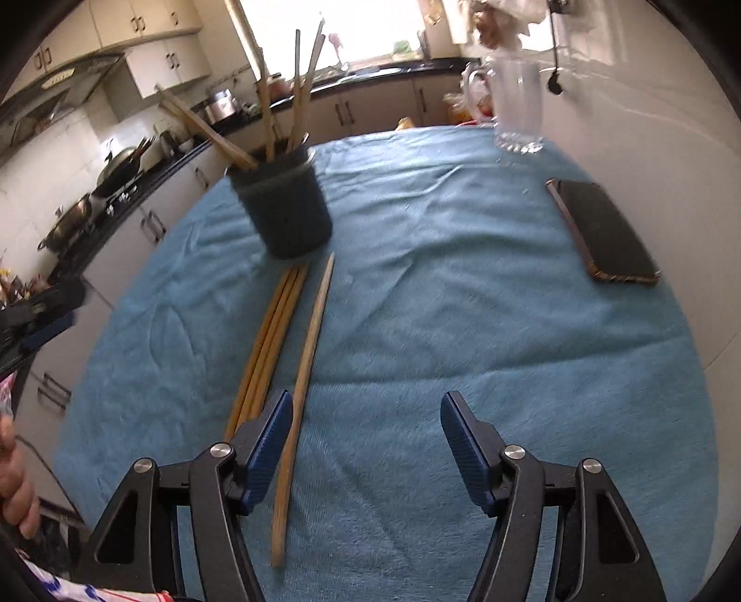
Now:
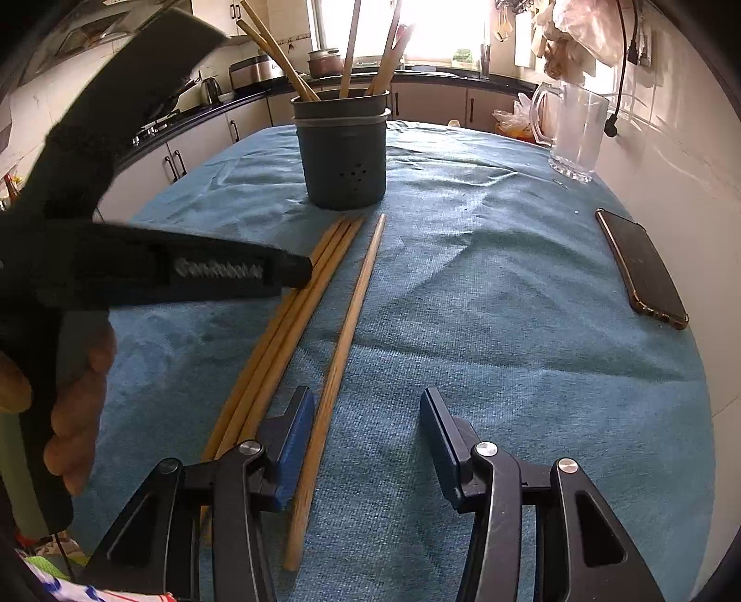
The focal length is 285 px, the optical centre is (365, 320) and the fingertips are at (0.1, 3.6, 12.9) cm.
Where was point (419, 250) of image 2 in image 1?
[365, 281]
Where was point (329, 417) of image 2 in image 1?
[295, 443]
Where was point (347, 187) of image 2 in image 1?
[294, 236]
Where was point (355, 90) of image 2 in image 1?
[281, 143]
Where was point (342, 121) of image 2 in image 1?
[274, 179]
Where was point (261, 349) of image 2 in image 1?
[239, 403]
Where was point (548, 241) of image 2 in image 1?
[491, 235]
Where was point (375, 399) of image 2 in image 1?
[336, 427]
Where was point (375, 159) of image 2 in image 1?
[314, 202]
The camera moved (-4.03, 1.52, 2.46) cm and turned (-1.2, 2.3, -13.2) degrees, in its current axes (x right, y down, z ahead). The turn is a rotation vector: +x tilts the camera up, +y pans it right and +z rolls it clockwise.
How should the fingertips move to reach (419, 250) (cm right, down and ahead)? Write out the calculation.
Match in image 1: (365, 281)
Lens distortion: small
Corrected for the turn = (365, 281) rotated by (1.2, -2.3, 13.2) degrees = (363, 275)
Parallax in x = 363 − 419 = -56 px
Pixels from centre = 363 − 365 = -2 px
Depth = (focal length × move right − pixels from centre × move ahead) ÷ parallax = (285 × (-4.03) − (-2) × 2.46) ÷ (-56) = (-1148.55 − (-4.92)) ÷ (-56) = -1143.63 ÷ (-56) = 20.4 cm
Right of the camera ≈ 4.0 cm
Down from the camera ≈ -5.2 cm
Offset = (right, down, depth) − fingertips = (4.0, -5.2, 20.4) − (0.1, 3.6, 12.9) = (3.9, -8.8, 7.5) cm
Between the fingers? no
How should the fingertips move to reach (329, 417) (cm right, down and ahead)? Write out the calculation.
Match in image 1: (295, 443)
Lens distortion: too large to triangulate
Depth ≈ 12.4 cm
Right of the camera ≈ -1.7 cm
Down from the camera ≈ 4.5 cm
Offset = (right, down, depth) − fingertips = (-1.7, 4.5, 12.4) − (0.1, 3.6, 12.9) = (-1.8, 0.9, -0.5) cm
Between the fingers? yes
